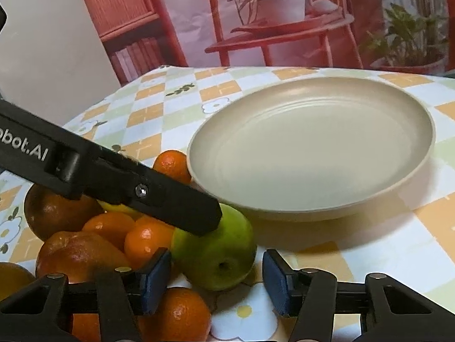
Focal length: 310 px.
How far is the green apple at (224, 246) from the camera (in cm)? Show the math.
Actual span ≈ 4.1 cm
Edges: (181, 271), (253, 230)
Span in pixels = √((253 − 181)² + (271 − 230)²) = 83 px
Depth = focal length × actual span / span in pixels = 310 × 4.1 / 83 = 15.3 cm
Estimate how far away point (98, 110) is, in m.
0.53
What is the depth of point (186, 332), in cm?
13.1
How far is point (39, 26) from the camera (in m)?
0.98
